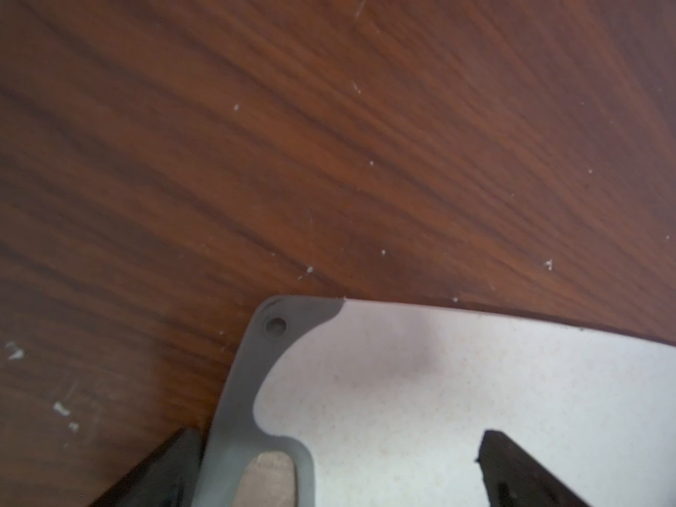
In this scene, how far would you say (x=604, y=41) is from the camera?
13.7 centimetres

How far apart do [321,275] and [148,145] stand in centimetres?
6.5

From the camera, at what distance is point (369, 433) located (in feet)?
0.345

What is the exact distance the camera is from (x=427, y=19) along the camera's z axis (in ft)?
0.364

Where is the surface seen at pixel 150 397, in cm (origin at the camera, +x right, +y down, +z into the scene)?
(-6.0, 4.3, 8.9)

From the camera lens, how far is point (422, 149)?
11.3 centimetres

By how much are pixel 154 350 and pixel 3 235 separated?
1.90 inches

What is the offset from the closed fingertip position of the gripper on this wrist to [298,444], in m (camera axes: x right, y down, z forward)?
(-0.015, 0.009, 0.006)

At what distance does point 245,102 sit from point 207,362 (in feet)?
0.264

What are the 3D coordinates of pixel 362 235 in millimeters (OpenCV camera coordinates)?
(9, -6, 107)

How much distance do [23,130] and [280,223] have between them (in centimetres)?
7.1

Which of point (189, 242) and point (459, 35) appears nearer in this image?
point (189, 242)

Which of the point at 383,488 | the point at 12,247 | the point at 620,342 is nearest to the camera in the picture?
the point at 12,247

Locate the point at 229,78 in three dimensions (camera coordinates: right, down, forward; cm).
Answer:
(-3.4, -5.1, 9.3)

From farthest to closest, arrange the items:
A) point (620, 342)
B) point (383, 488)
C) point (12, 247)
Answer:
point (620, 342)
point (383, 488)
point (12, 247)

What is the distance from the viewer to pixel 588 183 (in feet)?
0.455

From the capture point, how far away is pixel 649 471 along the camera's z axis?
0.533ft

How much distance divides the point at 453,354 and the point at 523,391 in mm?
44

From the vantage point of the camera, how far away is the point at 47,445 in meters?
0.082

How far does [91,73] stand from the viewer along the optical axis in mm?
83

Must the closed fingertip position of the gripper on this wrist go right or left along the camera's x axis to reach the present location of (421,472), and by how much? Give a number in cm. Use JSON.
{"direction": "right", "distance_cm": 3.4}

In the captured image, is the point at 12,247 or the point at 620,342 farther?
the point at 620,342

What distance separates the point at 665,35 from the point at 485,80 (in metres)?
0.114

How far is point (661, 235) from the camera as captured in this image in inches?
6.13

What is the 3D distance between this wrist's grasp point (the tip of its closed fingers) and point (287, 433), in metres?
0.020

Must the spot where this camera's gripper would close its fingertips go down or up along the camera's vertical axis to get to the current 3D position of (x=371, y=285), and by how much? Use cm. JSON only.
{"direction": "up", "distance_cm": 4.4}

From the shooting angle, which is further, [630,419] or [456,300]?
[630,419]
